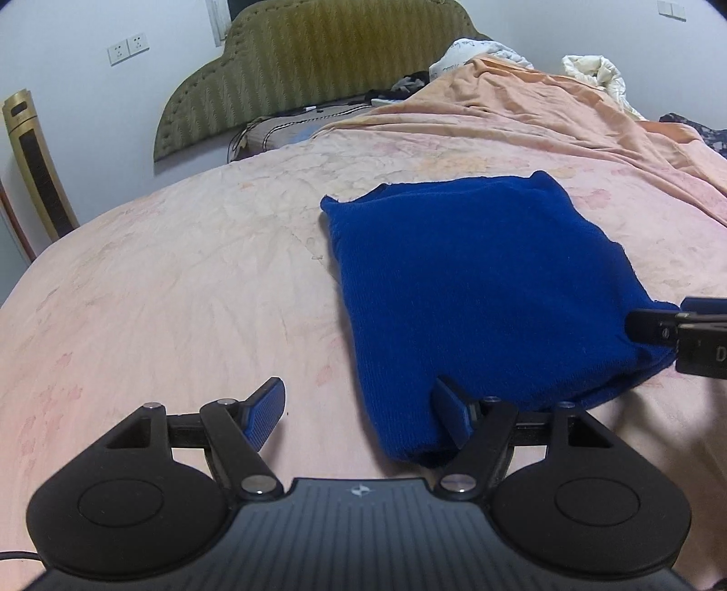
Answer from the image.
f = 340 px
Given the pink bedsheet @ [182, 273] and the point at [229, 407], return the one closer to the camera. point at [229, 407]
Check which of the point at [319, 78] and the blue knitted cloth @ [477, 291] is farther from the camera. point at [319, 78]
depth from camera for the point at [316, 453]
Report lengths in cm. 15.9
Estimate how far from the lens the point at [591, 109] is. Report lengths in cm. 51.5
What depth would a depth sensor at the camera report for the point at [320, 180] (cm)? 44.7
